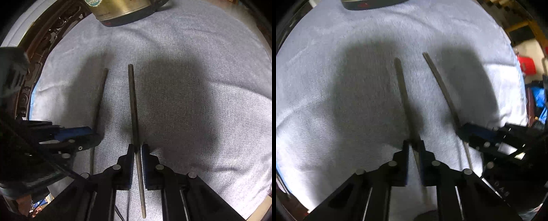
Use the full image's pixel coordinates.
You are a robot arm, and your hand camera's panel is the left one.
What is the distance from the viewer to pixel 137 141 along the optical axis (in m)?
0.127

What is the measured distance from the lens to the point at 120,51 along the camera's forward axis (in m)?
0.146

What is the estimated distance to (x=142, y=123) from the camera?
0.127 m

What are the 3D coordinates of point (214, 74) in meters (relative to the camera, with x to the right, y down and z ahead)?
(0.100, -0.058, 0.100)

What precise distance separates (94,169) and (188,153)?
0.144 meters

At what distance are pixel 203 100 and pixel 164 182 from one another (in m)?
0.100

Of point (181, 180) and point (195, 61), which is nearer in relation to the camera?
point (181, 180)

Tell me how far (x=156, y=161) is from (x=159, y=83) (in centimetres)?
9.1

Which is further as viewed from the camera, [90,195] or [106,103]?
[106,103]

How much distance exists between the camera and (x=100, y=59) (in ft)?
0.519

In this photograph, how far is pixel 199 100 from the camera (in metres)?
0.107

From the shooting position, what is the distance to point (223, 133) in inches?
3.71

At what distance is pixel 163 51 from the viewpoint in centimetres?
12.3

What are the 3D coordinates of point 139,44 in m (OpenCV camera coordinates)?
(0.002, -0.120, 0.136)

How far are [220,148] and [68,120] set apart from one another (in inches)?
9.90

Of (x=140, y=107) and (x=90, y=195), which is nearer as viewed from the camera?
(x=90, y=195)

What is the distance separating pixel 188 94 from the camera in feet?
0.365
